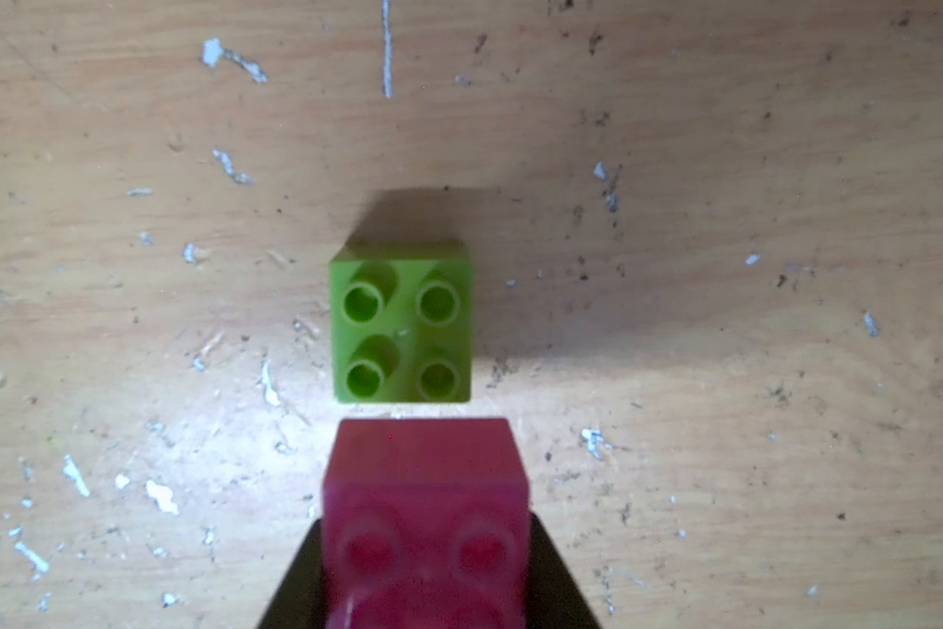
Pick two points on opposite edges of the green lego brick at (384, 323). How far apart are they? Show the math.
Physical size ≈ 3.0 cm
Opposite edges: (332, 323), (471, 323)
Size in pixels = 471 - 332 = 139 px
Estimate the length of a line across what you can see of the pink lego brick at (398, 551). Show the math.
Physical size ≈ 3.0 cm
Opposite edges: (322, 551), (527, 551)
Size in pixels = 527 - 322 = 205 px
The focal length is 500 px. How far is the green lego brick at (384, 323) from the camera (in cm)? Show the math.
Distance = focal length · physical size / size in pixels = 500 · 3.0 / 139 = 10.8 cm
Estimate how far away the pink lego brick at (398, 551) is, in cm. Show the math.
Distance = focal length · physical size / size in pixels = 500 · 3.0 / 205 = 7.3 cm
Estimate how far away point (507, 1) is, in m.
0.117
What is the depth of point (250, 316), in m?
0.132
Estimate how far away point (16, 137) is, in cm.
12.5
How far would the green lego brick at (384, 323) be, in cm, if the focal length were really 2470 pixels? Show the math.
Distance = focal length · physical size / size in pixels = 2470 · 3.0 / 139 = 53.3 cm
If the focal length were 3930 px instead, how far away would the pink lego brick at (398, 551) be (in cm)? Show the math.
Distance = focal length · physical size / size in pixels = 3930 · 3.0 / 205 = 57.5 cm
